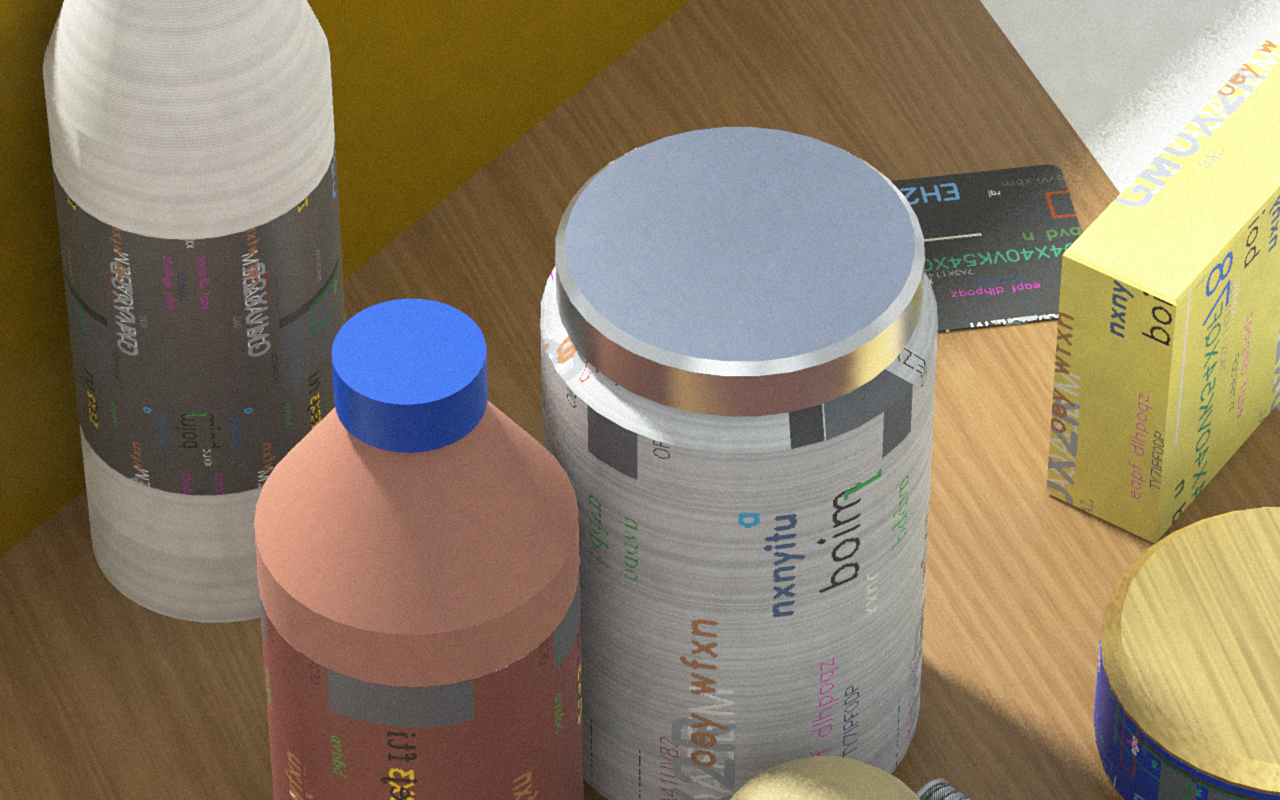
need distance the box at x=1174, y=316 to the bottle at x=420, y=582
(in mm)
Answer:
204 mm.
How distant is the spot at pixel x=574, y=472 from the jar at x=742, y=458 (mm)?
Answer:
44 mm.
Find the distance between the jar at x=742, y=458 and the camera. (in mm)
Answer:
1069 mm.
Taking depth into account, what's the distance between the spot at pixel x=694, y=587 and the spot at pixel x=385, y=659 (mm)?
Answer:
72 mm.
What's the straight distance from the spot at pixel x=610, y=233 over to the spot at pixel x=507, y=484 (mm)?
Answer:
60 mm.
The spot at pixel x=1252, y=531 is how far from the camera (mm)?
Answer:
1172 mm.
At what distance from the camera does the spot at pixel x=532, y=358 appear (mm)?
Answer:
1263 mm.
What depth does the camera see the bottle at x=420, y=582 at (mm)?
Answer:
1052 mm.
